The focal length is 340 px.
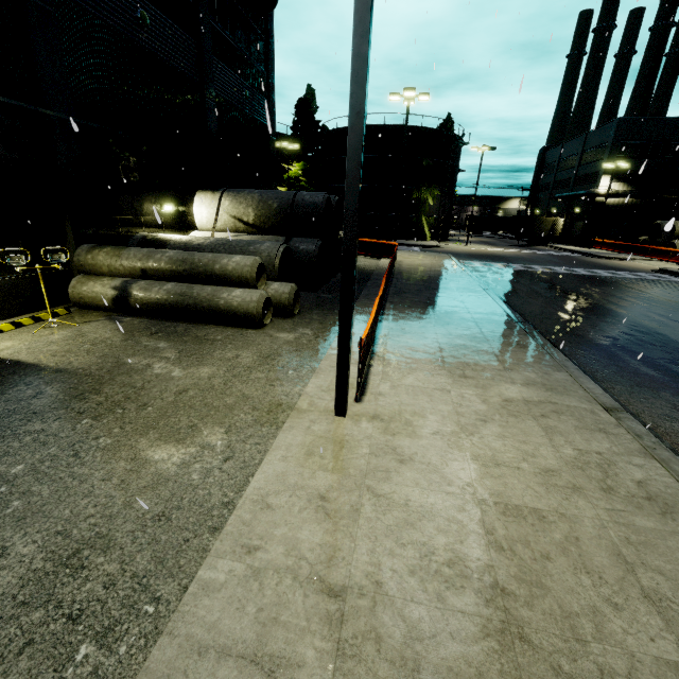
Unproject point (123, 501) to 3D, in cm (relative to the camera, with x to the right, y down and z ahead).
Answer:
(-233, 175, 367)

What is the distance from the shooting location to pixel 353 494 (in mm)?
3717

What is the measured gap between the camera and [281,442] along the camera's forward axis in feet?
14.7

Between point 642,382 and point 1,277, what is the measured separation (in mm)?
15277

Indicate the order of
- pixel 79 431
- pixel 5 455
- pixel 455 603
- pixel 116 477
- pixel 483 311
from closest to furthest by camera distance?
pixel 455 603 < pixel 116 477 < pixel 5 455 < pixel 79 431 < pixel 483 311

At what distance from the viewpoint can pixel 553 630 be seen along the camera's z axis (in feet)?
8.44

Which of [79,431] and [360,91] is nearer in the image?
[360,91]

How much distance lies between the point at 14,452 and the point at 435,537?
515cm

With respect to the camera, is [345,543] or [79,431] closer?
[345,543]

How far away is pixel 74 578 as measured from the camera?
9.51 feet

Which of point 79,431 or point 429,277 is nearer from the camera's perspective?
point 79,431

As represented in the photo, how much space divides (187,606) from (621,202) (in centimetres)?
5854

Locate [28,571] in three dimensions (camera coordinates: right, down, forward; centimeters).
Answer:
(-269, 201, 294)

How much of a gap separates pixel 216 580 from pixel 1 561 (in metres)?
1.99

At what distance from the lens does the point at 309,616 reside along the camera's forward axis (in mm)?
2582

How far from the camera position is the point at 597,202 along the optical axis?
43.7 m

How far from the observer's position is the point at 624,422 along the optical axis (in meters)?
5.29

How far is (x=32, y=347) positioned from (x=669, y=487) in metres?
11.1

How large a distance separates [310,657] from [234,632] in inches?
22.5

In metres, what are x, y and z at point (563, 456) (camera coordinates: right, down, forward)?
(2.97, 1.55, 4.49)

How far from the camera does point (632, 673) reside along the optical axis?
2352 millimetres

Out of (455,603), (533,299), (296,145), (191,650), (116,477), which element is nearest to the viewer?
(191,650)

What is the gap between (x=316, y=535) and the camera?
323cm
